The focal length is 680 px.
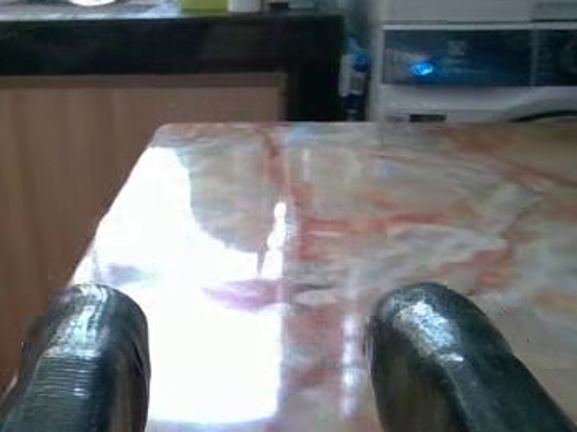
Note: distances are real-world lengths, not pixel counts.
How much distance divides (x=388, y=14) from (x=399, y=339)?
40.70 inches

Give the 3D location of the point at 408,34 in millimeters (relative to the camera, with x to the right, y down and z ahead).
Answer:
(177, -272, 1073)

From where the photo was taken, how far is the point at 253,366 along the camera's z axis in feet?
1.187

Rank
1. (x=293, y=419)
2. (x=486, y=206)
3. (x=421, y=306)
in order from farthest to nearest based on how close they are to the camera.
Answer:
(x=486, y=206), (x=293, y=419), (x=421, y=306)

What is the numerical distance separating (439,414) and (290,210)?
0.516 meters

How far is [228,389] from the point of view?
34.1cm

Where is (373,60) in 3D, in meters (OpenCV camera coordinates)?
(0.131, -0.243, 1.116)

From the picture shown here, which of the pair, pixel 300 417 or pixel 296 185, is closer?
pixel 300 417

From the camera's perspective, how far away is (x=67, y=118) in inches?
46.95

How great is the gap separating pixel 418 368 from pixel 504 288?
0.396 metres

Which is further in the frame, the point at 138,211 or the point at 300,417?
the point at 138,211

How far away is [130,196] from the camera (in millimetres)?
616

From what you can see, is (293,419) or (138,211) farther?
(138,211)

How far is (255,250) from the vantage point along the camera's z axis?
509 mm

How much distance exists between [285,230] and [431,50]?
0.625 metres

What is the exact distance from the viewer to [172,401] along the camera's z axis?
32.9 centimetres

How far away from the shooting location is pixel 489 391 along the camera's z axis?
0.246 ft

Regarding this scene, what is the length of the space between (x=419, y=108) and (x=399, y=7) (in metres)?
0.153

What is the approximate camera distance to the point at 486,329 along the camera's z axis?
93 millimetres

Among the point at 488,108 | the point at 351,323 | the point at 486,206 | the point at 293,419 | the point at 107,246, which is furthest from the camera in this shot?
the point at 488,108

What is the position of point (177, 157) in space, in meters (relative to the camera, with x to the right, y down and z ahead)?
(-0.123, -0.064, 0.741)

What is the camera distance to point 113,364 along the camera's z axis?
0.073 metres

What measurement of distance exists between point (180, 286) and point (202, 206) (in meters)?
0.157
